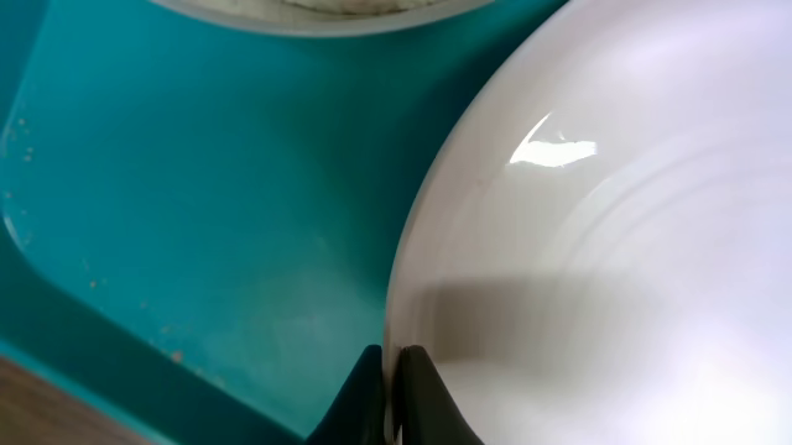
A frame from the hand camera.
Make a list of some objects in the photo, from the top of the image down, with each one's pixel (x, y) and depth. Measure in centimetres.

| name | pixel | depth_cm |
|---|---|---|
| white bowl | [272, 16] | 9.7 |
| teal plastic tray | [199, 234] | 11.3 |

